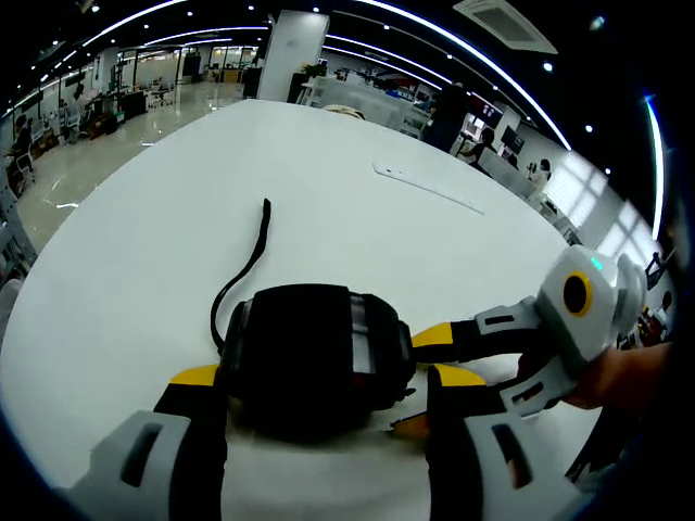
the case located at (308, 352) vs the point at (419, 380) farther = the point at (419, 380)
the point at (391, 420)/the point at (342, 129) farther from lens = the point at (342, 129)
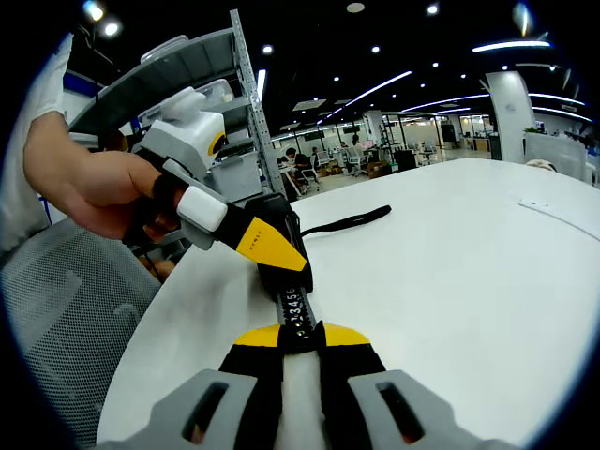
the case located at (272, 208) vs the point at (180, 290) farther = the point at (180, 290)
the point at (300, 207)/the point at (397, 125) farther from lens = the point at (397, 125)
